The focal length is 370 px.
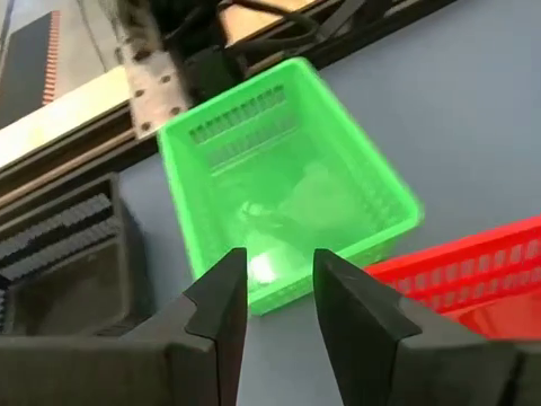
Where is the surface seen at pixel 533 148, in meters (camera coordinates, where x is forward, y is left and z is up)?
(0.241, -0.166, 0.034)

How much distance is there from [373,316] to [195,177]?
8.40 inches

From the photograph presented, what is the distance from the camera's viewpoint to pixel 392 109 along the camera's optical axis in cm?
28.9

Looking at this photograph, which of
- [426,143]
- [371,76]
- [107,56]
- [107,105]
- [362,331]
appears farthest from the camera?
[107,56]

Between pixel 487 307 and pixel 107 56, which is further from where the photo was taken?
pixel 107 56

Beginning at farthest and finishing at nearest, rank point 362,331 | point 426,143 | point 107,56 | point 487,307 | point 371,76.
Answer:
point 107,56
point 371,76
point 426,143
point 487,307
point 362,331

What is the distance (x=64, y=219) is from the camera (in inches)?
10.40

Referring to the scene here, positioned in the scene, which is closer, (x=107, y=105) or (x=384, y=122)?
(x=384, y=122)

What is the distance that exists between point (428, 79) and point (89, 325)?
12.47 inches

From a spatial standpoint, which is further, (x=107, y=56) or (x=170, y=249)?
(x=107, y=56)

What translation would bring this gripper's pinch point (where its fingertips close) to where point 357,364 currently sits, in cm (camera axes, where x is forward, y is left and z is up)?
(-3.6, -1.5, -1.2)

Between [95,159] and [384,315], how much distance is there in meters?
0.33

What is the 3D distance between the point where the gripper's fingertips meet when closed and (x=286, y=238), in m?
0.14

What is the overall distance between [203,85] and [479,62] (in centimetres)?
21.7

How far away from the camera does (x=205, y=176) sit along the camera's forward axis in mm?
286

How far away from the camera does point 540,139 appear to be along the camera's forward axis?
24.3 centimetres

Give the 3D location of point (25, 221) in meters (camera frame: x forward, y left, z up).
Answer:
(0.256, 0.182, -0.014)

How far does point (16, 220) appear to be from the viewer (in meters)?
0.26

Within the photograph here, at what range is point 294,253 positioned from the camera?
244mm

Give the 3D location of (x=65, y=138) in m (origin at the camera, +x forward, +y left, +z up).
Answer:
(0.360, 0.210, 0.067)

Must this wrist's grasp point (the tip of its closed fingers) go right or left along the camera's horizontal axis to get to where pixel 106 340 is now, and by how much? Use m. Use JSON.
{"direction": "left", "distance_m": 0.019}

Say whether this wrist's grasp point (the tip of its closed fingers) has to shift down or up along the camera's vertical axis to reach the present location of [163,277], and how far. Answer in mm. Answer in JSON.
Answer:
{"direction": "down", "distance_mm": 34}

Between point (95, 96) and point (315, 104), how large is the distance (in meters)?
0.29

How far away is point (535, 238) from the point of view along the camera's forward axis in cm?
15.9

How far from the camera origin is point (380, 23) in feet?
1.07

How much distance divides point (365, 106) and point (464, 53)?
0.09 metres

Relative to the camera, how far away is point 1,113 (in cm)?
222.6
